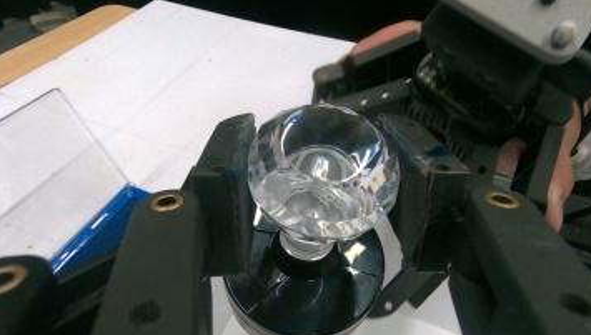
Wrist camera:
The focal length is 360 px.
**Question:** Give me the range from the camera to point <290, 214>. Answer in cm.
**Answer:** 7.9 cm

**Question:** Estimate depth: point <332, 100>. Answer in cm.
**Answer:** 17.9 cm

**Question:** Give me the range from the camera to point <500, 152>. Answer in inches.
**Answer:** 6.0 in

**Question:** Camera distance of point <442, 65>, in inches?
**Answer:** 6.5 in

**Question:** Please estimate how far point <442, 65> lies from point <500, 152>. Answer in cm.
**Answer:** 4.7 cm

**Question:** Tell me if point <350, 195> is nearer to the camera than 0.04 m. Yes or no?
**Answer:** No

